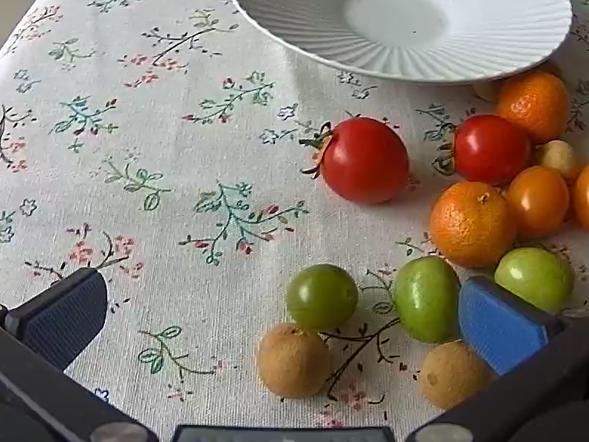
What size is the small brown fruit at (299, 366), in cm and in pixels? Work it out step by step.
Actual size: about 2.6 cm
Edge pixels: (258, 346), (326, 379)
Size in pixels = sqrt((326 - 258)^2 + (379 - 346)^2) = 76 px
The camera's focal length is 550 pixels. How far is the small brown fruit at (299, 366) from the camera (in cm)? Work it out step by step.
Depth = focal length * actual size / size in pixels = 550 * 2.6 / 76 = 18.8 cm
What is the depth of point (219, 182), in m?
0.26
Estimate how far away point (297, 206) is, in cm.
24.7
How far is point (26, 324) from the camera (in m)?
0.10
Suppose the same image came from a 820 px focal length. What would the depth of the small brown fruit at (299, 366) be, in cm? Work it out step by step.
Depth = focal length * actual size / size in pixels = 820 * 2.6 / 76 = 28.1 cm
